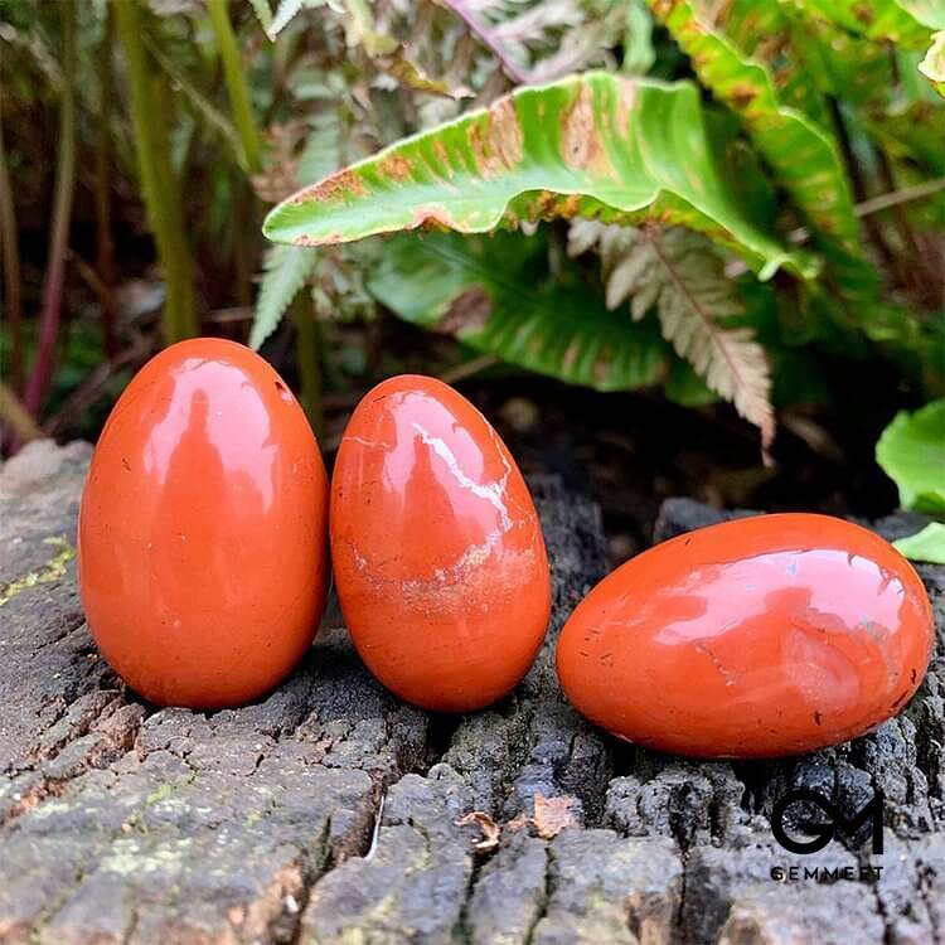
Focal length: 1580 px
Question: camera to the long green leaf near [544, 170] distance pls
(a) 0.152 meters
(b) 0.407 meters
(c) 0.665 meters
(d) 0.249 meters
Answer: d

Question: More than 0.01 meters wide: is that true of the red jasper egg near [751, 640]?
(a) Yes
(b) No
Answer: a

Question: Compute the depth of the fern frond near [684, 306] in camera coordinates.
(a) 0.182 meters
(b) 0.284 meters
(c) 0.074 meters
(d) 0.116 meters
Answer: b

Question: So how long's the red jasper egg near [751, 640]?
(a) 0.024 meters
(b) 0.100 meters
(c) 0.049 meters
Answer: c

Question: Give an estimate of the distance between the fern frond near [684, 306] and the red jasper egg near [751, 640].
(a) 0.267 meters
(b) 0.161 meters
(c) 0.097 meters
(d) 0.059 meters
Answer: c

